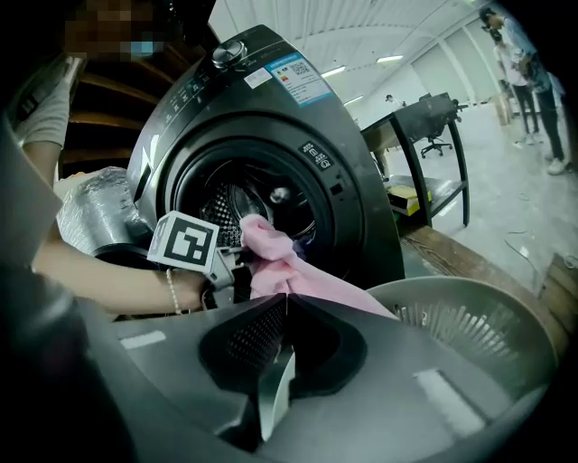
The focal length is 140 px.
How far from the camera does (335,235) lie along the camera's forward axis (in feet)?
0.836

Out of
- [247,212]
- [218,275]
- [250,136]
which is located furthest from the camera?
[247,212]

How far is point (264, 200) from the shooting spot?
69.3 cm

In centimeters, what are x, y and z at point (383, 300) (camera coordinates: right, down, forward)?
(16.4, 12.3, 19.2)

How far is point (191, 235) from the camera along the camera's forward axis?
144mm

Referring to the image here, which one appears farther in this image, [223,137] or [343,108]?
[223,137]

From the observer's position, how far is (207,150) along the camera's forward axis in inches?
8.30

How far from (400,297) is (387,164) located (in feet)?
3.496

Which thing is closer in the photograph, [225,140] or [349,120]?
[349,120]

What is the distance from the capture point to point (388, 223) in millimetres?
232

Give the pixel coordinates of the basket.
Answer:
(479, 325)

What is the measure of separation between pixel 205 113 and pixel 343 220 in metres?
0.313

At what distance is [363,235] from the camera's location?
241mm

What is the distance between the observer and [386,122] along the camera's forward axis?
1.421ft

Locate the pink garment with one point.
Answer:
(297, 275)

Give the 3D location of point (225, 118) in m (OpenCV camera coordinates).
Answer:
(-0.104, -0.185, 0.178)

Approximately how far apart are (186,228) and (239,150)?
0.154 metres

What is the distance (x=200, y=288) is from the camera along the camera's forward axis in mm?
167

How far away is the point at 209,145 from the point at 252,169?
17.71 inches
